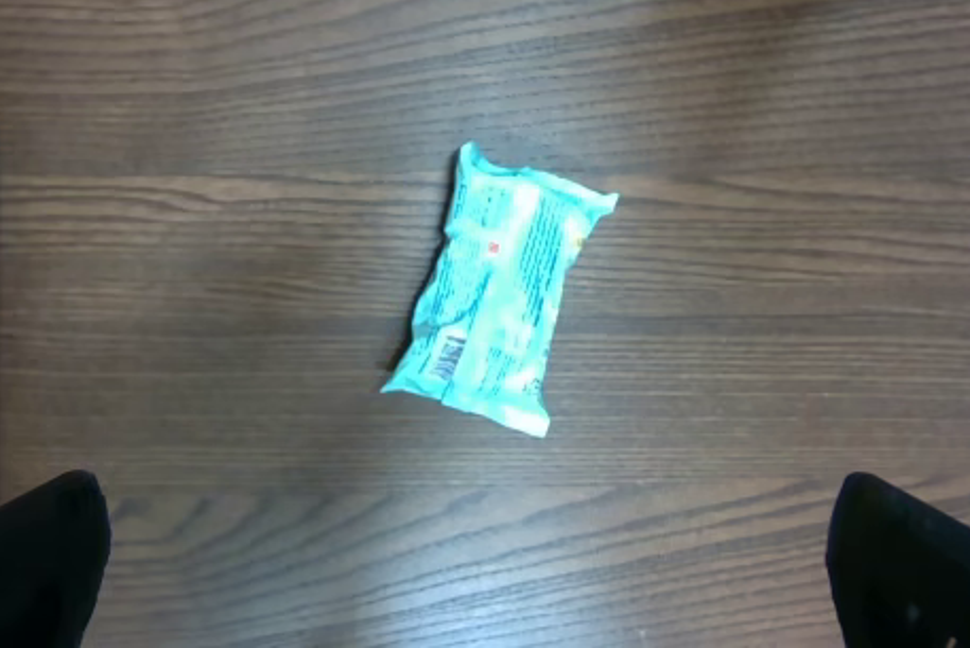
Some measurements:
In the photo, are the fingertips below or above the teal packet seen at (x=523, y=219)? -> Below.
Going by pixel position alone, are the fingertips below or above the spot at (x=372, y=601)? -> Above.
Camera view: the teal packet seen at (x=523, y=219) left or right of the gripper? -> Right.
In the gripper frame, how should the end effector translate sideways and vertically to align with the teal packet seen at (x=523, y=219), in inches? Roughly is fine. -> 1in right, 2in down.
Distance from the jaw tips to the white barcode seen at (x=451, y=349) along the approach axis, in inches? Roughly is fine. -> 8in.
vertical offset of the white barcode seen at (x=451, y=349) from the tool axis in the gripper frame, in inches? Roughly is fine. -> 4in down.
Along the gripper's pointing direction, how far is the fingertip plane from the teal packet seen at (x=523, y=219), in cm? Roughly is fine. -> 23cm.
